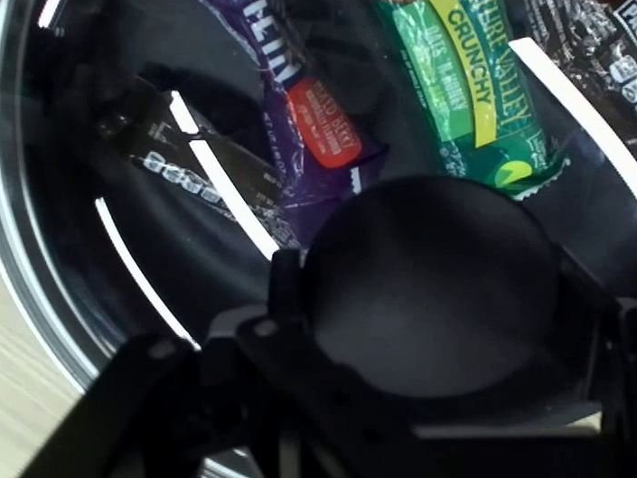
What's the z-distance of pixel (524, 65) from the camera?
Approximately 23.7 centimetres

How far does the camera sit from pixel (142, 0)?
Approximately 25.0 centimetres

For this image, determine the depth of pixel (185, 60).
Approximately 26.2 centimetres

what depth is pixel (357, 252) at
Approximately 14.8 centimetres

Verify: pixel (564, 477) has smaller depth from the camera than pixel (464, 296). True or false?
True

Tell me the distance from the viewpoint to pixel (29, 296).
Approximately 23.9 centimetres

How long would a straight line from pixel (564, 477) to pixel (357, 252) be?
Approximately 7.1 centimetres

